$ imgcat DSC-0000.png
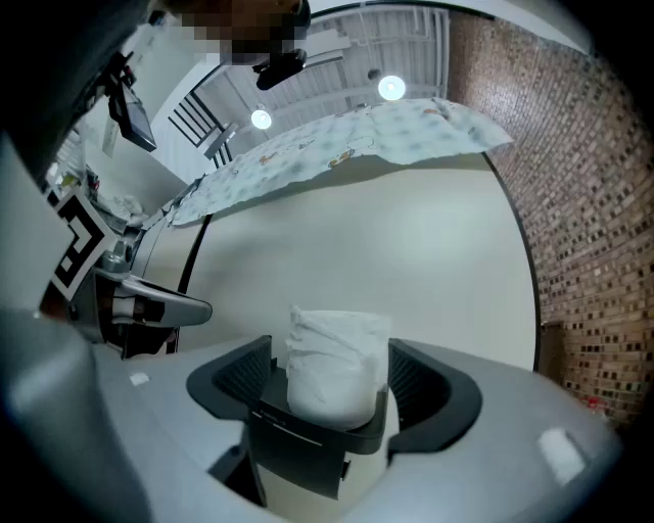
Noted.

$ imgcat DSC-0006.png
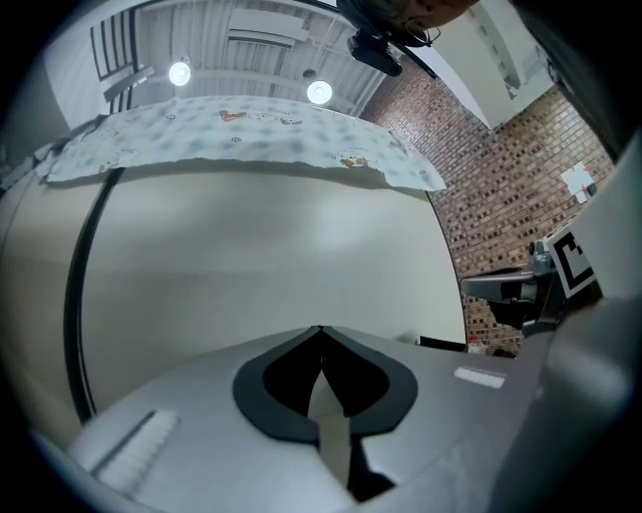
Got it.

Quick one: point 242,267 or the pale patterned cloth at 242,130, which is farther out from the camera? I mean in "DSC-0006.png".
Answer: From the camera's viewpoint, the farther of the pale patterned cloth at 242,130 and point 242,267 is the pale patterned cloth at 242,130.
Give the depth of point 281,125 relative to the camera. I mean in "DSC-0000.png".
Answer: Point 281,125 is at a depth of 288.0cm.
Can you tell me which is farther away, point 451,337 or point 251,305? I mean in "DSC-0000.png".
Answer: Of point 451,337 and point 251,305, the camera is farther from point 251,305.
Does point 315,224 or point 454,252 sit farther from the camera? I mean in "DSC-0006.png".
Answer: Comparing how far point 315,224 and point 454,252 are from the camera, the farther is point 454,252.
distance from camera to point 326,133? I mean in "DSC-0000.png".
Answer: Point 326,133 has a depth from the camera of 39.9cm.
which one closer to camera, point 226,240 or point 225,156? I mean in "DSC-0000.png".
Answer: Of point 225,156 and point 226,240, the one nearer the lens is point 226,240.
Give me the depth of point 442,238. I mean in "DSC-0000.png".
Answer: Measured from the camera, point 442,238 is 19.5cm away.
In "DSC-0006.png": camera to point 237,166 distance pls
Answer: Point 237,166 is at a depth of 25.1cm.
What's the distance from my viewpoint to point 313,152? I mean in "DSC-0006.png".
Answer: Seen from the camera, point 313,152 lies at a depth of 29.9cm.
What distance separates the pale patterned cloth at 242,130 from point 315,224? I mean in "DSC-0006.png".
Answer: In the real scene, the pale patterned cloth at 242,130 and point 315,224 are separated by 30.3cm, point to point.
